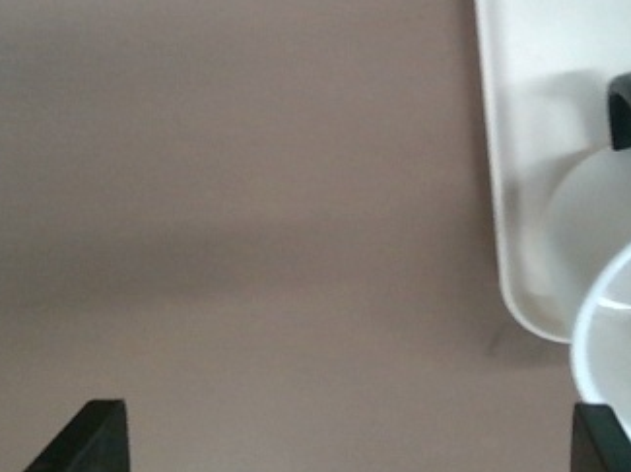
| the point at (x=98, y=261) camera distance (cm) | 34.6 |
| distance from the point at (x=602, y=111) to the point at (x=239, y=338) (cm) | 19.0 |
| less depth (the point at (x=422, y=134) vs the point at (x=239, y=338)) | point at (x=422, y=134) |
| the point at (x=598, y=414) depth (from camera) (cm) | 14.2 |
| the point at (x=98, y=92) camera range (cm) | 31.2 |
